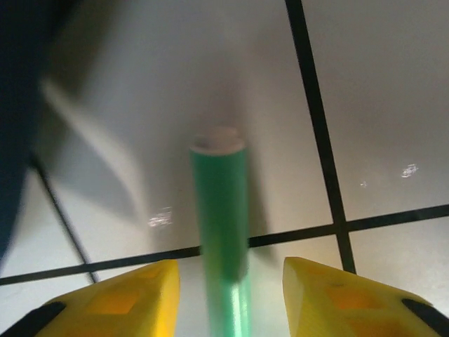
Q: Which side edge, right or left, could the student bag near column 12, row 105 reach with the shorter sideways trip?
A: left
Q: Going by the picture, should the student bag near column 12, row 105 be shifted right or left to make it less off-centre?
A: right
